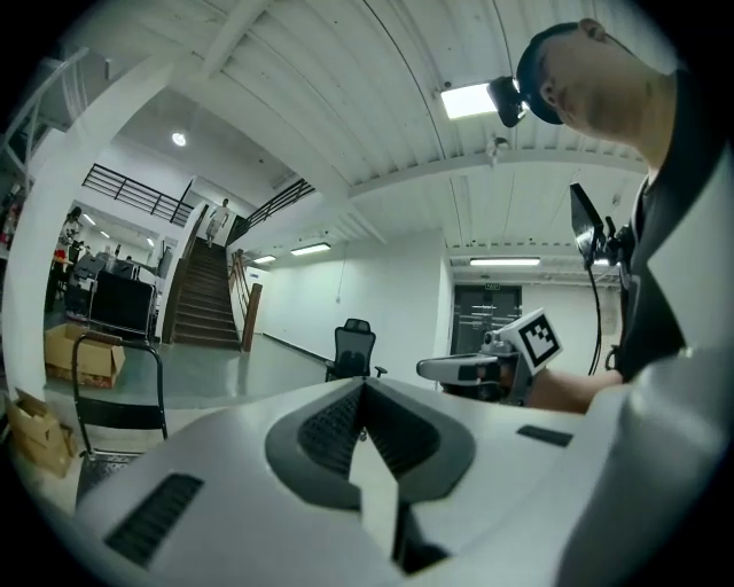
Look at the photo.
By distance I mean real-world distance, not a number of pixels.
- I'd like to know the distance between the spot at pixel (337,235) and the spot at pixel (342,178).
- 161 centimeters.
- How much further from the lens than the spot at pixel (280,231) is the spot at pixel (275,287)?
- 173 centimeters.
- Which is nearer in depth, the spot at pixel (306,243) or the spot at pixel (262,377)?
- The spot at pixel (262,377).
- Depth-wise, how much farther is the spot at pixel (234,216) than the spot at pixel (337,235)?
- 300 centimeters.
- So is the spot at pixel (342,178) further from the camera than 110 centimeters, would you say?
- Yes.
